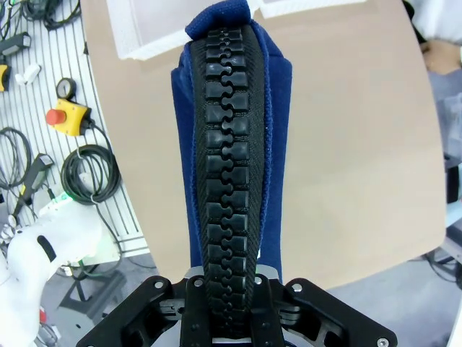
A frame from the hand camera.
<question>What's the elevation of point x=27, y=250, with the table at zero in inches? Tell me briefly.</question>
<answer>Its height is 4.5 inches.</answer>
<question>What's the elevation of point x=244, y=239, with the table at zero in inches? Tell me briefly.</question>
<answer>Its height is 13.7 inches.</answer>
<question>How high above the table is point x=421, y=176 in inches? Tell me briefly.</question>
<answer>Its height is 0.0 inches.</answer>
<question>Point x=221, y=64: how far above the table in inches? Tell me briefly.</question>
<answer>It's 13.5 inches up.</answer>
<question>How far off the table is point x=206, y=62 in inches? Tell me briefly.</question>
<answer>It's 13.5 inches up.</answer>
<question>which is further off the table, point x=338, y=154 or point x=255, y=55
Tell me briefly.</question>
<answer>It's point x=255, y=55.</answer>
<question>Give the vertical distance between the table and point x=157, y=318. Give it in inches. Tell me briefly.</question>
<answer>It's 13.3 inches up.</answer>
